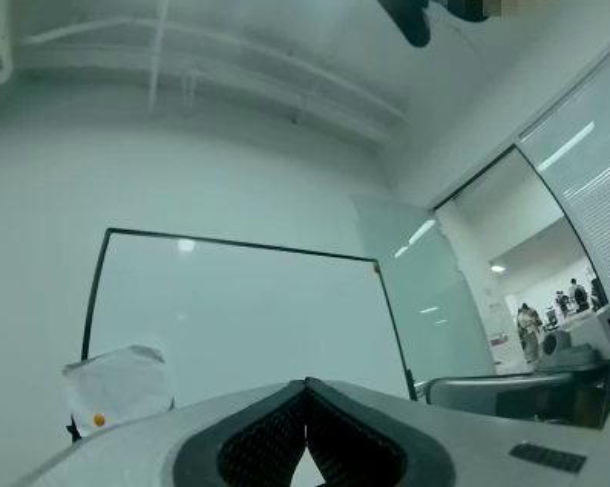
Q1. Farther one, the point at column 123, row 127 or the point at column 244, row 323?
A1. the point at column 123, row 127

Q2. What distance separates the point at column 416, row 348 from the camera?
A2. 1083 millimeters

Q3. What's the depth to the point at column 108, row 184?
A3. 1076 millimeters

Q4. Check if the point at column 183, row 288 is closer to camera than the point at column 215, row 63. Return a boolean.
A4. true

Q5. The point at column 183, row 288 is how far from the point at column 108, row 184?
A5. 964 millimeters

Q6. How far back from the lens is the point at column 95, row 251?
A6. 876 millimeters

